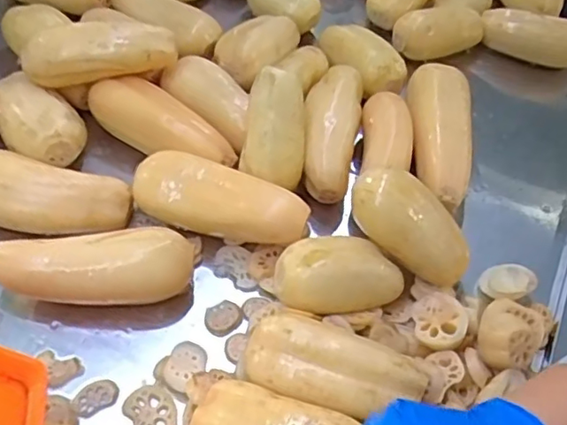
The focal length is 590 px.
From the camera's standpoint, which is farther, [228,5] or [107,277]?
[228,5]

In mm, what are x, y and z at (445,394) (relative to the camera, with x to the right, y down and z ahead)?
(150, 169, 541)

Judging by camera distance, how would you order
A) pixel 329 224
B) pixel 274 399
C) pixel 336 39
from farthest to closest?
pixel 336 39, pixel 329 224, pixel 274 399

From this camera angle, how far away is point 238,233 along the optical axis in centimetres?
61.8

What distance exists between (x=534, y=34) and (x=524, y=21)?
24 mm

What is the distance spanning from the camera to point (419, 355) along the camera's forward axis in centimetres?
56.5

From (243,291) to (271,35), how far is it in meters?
0.36

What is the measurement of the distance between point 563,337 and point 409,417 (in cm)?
34.4

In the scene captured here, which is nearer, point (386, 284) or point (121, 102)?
point (386, 284)

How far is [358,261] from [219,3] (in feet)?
1.85

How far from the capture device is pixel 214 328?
23.62 inches

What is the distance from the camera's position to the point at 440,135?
0.69 m

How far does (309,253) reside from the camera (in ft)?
1.87

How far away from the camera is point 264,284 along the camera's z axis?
0.62 m

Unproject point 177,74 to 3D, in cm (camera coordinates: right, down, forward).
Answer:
(-12.9, -16.8, 72.3)

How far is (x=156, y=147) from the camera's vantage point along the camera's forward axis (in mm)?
690

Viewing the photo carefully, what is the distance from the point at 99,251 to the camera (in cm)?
56.8

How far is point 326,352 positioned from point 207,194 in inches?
8.33

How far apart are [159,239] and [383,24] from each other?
1.730 feet

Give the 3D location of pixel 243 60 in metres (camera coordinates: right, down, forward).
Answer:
(-0.051, -0.197, 0.762)

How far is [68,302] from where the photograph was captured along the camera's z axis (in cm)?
57.3

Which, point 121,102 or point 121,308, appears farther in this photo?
point 121,102

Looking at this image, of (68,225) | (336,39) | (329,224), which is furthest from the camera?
(336,39)
